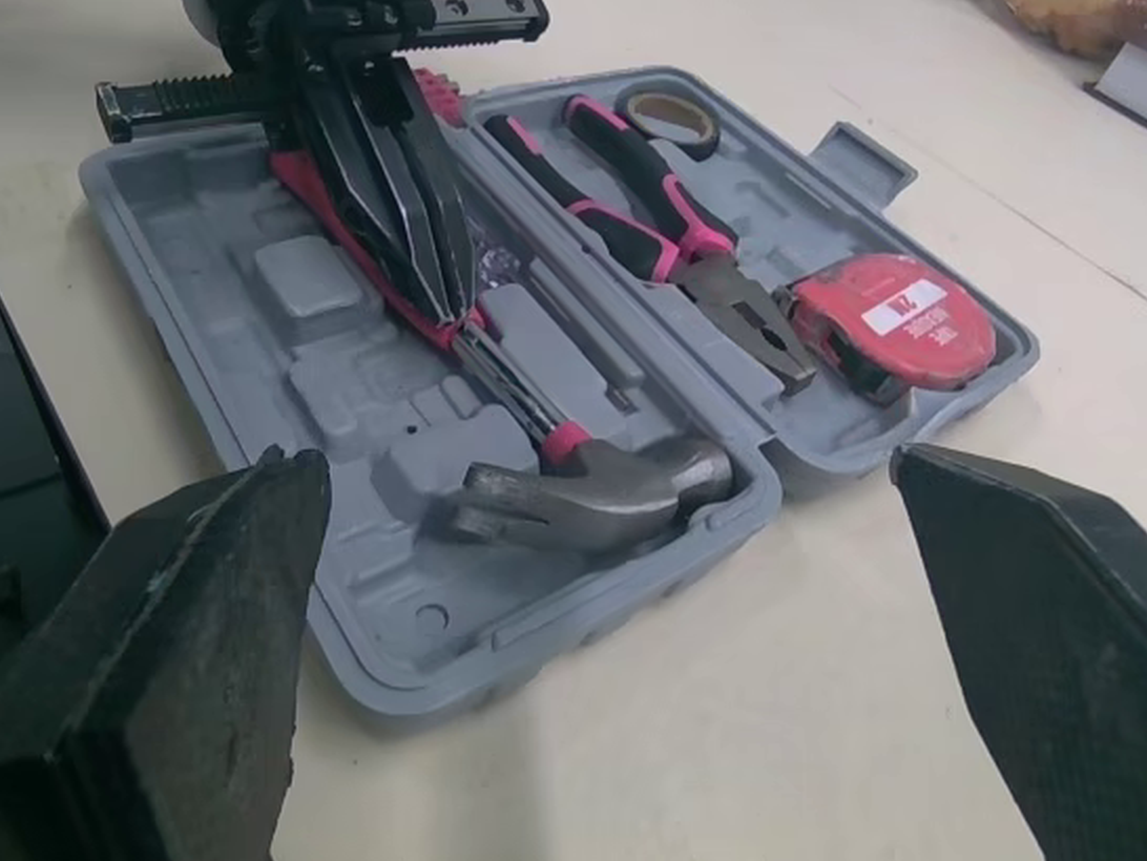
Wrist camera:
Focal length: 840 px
<question>teleop here, will the tape measure seen at 891,322 fit between the pads at 0.1 m open? Reply YES or NO.</question>
<answer>YES.</answer>
<question>Find the distance between the tape measure seen at 891,322 and the camera. (in m)</question>
<answer>0.271 m.</answer>
